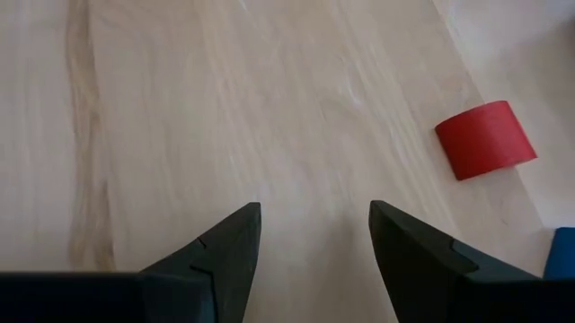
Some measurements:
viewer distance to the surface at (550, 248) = 14 cm
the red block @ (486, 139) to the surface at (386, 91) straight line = 5 cm
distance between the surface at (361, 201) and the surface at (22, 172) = 13 cm
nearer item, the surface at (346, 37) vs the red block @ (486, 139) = the red block @ (486, 139)
